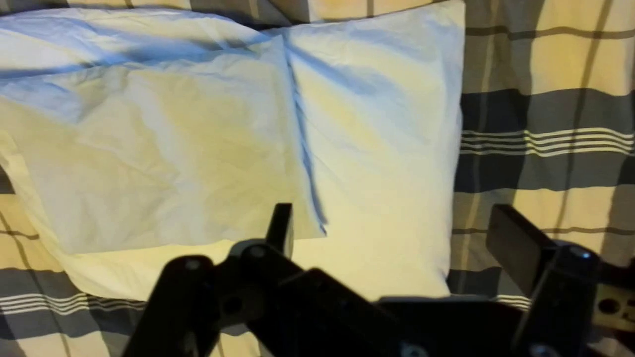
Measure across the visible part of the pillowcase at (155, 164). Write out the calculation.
True span ≈ 23.2 cm
Opposite edges: (139, 63), (168, 243)
Span in pixels = √((168 − 139)² + (243 − 63)²) = 182 px
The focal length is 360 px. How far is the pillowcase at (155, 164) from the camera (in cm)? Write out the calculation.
Distance from the camera = focal length × true span / span in pixels = 360 × 23.2 / 182 = 45.9 cm
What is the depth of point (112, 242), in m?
0.494
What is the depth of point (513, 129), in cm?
52.1
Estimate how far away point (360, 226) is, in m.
0.486
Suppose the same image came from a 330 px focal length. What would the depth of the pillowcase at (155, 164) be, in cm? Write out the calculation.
Distance from the camera = focal length × true span / span in pixels = 330 × 23.2 / 182 = 42.1 cm
